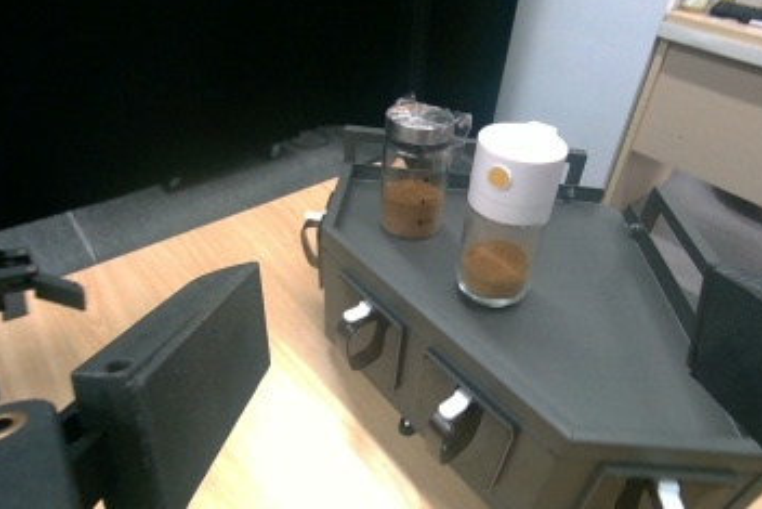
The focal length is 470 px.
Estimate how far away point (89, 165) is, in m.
1.492
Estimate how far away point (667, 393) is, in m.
0.337
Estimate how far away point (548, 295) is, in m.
0.406
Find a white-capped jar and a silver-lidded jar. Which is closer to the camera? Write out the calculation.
White-capped jar: at (509, 211), depth: about 33.4 cm
Silver-lidded jar: at (416, 170), depth: about 41.3 cm
Comparison: 33.4 < 41.3
Closer to the camera: white-capped jar
